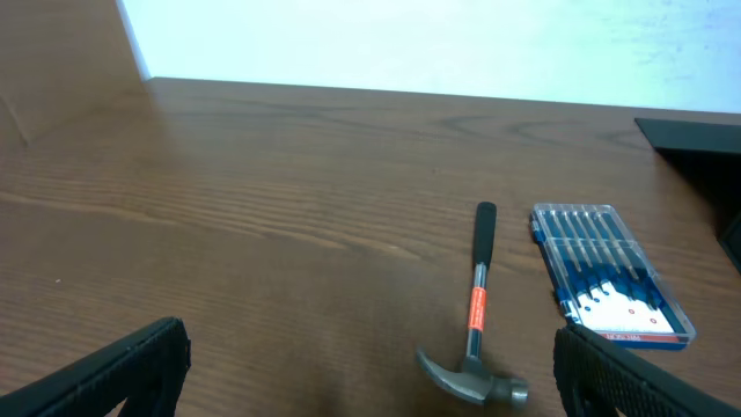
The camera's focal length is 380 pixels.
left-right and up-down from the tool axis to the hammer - 5.6 cm to the right, then 10.9 cm down
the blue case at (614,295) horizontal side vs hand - Right
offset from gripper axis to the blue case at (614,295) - 17.2 cm to the right, then 10.0 cm down
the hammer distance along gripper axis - 7.5 cm
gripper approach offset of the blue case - 14.1 cm
